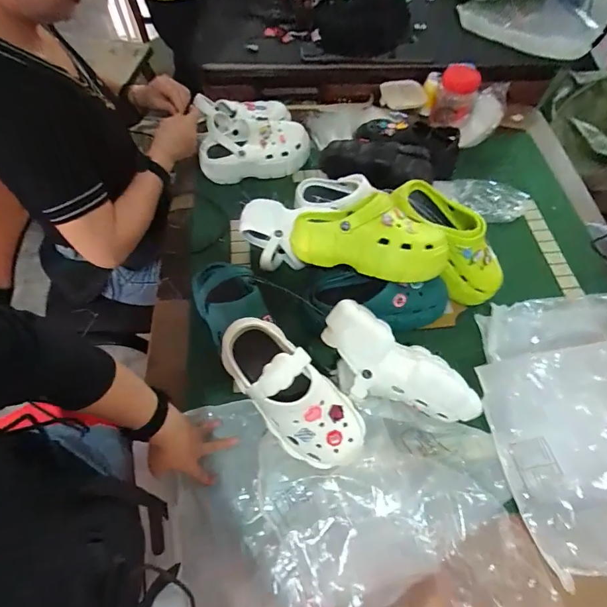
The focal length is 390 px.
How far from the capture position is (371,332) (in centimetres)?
57.0

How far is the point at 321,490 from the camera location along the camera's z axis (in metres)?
0.574

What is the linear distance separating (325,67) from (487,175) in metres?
0.461

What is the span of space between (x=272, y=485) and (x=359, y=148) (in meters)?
0.661

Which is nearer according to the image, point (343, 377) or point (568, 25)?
point (343, 377)

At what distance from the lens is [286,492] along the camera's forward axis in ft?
1.893

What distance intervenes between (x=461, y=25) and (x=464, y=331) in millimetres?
790

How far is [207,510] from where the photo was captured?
2.108 feet

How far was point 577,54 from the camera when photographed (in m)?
1.058

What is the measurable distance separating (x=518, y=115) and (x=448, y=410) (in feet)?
2.776

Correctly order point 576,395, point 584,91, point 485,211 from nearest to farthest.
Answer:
point 576,395
point 485,211
point 584,91

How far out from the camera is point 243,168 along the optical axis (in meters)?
0.854

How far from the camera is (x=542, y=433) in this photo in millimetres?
583

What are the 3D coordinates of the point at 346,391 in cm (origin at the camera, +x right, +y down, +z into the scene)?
(6.7, 13.8, 59.9)

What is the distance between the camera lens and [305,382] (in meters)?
0.560

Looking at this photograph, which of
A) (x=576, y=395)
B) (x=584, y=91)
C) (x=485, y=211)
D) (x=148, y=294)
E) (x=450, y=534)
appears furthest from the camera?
(x=584, y=91)

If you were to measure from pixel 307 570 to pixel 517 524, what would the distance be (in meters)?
0.314

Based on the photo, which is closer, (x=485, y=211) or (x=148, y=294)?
(x=485, y=211)

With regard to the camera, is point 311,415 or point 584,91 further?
point 584,91

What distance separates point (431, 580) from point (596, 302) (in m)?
0.574

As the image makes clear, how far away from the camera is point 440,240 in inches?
24.61

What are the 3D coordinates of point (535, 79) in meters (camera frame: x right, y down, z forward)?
(0.622, -0.599, 1.076)

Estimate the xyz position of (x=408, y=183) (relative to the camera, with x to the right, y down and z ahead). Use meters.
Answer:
(0.187, -0.213, 0.705)
